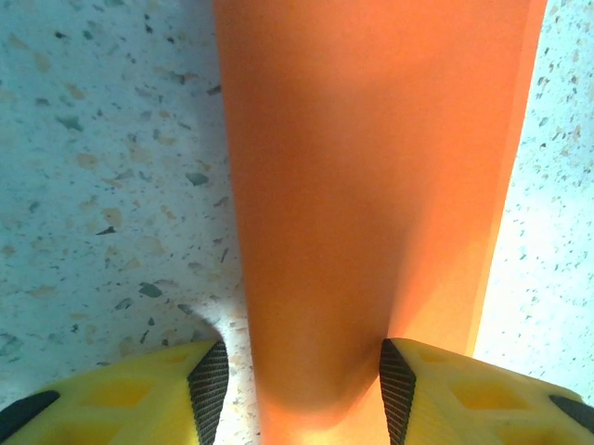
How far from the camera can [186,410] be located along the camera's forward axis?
6.6 centimetres

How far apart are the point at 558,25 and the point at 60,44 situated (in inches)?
4.73

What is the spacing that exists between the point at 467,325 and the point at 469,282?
2.1 cm

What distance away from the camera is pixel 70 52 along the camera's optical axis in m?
0.057

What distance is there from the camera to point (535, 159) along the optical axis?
0.382ft

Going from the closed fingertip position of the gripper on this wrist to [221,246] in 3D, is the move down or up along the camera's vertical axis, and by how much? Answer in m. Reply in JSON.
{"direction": "up", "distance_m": 0.029}

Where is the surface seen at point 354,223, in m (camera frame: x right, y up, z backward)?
(0.014, 0.000, -0.088)

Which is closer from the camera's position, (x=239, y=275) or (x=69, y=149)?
(x=69, y=149)

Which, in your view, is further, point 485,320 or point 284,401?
point 485,320

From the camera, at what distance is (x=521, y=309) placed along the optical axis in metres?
0.148

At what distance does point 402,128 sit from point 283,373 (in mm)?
71

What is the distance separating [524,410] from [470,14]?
0.082 meters

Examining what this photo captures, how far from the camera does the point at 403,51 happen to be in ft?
0.254

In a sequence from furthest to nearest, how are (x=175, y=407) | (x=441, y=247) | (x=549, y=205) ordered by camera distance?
(x=549, y=205) > (x=441, y=247) > (x=175, y=407)

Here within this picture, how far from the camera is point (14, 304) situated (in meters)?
0.068

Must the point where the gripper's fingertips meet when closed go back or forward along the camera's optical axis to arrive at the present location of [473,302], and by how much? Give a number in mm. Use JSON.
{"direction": "forward", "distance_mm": 37}

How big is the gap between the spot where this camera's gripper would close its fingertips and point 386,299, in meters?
0.029

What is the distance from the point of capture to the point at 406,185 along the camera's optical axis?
0.091 m

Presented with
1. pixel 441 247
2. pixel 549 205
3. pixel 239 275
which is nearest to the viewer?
pixel 239 275

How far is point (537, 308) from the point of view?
6.05 inches

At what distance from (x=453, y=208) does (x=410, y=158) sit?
25mm

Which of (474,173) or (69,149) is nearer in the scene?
(69,149)

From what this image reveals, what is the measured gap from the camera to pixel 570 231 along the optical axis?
5.57 inches

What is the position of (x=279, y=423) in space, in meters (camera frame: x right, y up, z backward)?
(-0.005, -0.060, -0.106)

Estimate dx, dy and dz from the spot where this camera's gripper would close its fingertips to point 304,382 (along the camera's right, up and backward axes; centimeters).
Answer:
(0.1, -1.1, -0.9)

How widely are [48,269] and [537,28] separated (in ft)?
0.425

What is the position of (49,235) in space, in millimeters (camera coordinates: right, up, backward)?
(-46, -3, -66)
